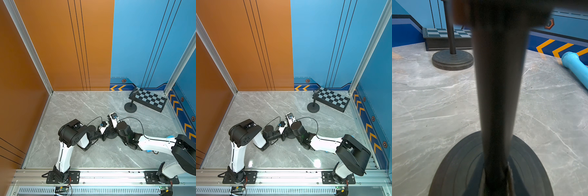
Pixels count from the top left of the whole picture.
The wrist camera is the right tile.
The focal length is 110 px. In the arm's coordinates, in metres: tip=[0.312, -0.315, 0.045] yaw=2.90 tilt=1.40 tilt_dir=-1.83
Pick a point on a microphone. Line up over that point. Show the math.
Microphone: pixel (587, 78)
Spot straight below the gripper: (496, 158)
Error right in the image ≈ 0.240 m
Error up in the image ≈ 0.212 m
Image right, in the arm's axes = (cos(yaw), sin(yaw)) = (cos(2.90), sin(2.90)) = (-0.971, 0.239)
Image up, in the arm's axes = (-sin(yaw), cos(yaw)) = (-0.239, -0.971)
Move = error right · image right + error up · image up = 0.240 · (-0.971, 0.239) + 0.212 · (-0.239, -0.971) = (-0.284, -0.148) m
Goal = tip + move = (0.312, -0.315) + (-0.284, -0.148) = (0.028, -0.463) m
Distance to move = √((-0.284)² + (-0.148)²) = 0.320 m
Lined up before moving (within 0.02 m)? 0.320 ≥ 0.02, so no
